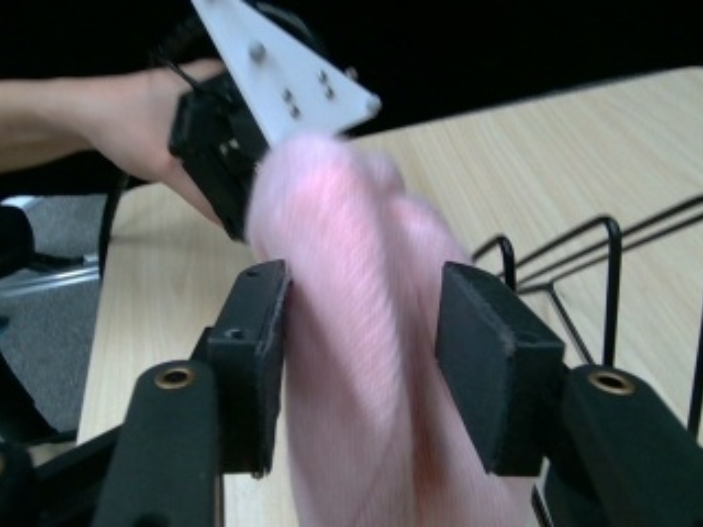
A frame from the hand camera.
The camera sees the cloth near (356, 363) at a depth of 9.3 centimetres.
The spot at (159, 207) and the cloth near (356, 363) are 38.9 centimetres apart.
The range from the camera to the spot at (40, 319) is 118.0 centimetres.
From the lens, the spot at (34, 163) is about 30.0 centimetres away.
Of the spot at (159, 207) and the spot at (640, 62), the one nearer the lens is the spot at (159, 207).
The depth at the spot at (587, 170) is 42.2 centimetres.
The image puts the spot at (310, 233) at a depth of 11.9 centimetres.
